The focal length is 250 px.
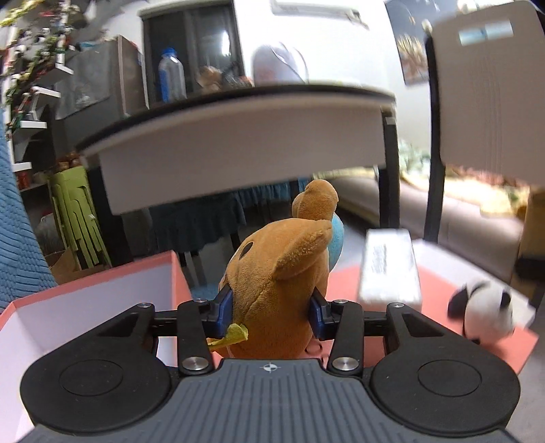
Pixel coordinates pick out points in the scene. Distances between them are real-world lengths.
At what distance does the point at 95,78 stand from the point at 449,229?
225.6cm

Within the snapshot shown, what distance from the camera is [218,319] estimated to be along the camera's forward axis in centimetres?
10.0

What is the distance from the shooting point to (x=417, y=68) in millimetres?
1693

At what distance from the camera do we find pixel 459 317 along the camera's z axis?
0.21 meters

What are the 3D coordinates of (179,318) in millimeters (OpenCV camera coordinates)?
(-33, 33, 87)

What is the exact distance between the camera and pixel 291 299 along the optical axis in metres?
0.12

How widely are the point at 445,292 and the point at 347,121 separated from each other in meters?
0.40

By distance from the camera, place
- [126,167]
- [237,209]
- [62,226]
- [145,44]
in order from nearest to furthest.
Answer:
[126,167] < [237,209] < [62,226] < [145,44]

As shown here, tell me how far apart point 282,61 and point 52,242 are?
7.349 feet

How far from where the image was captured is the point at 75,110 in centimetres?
133.7

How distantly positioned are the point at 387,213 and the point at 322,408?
637 millimetres

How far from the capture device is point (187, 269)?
58.83 inches

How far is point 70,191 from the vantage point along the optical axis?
4.143 ft

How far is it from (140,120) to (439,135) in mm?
560

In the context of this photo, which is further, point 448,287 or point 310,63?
point 310,63

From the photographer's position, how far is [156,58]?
188.8 cm

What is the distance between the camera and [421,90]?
1751 mm

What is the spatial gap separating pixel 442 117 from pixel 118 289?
0.62 m

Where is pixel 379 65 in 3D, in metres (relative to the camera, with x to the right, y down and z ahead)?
(1.170, -1.741, 2.119)

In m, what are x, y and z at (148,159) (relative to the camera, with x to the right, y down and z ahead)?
(-0.234, -0.137, 0.444)

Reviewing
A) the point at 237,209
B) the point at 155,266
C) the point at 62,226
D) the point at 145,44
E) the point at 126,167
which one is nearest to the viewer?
the point at 155,266

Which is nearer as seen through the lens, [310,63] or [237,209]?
[237,209]

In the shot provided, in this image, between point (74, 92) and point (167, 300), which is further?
point (74, 92)
